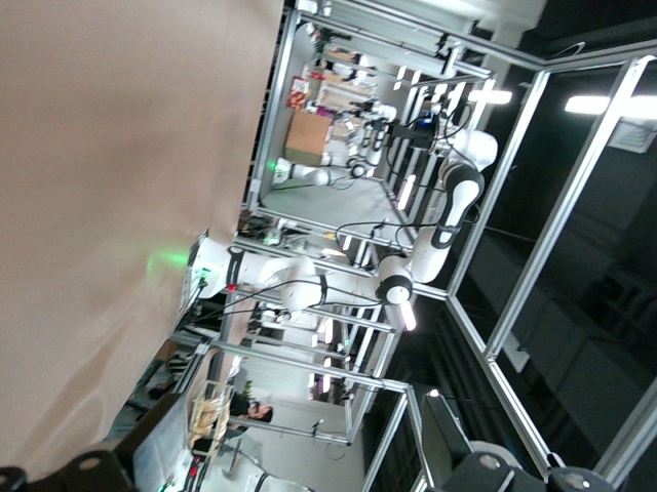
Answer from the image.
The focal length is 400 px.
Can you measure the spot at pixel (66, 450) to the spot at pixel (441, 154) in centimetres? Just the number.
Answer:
110.9
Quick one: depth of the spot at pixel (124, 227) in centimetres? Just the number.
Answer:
72.3
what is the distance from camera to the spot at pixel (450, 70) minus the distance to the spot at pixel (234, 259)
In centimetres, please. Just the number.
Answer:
54.0
